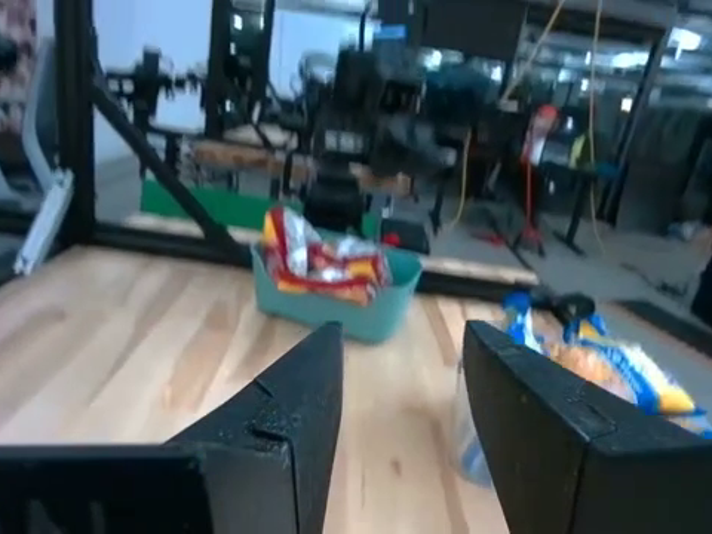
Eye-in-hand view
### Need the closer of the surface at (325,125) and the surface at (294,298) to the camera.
the surface at (325,125)

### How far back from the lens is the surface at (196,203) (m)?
0.688 metres

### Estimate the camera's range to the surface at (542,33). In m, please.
3.612 metres

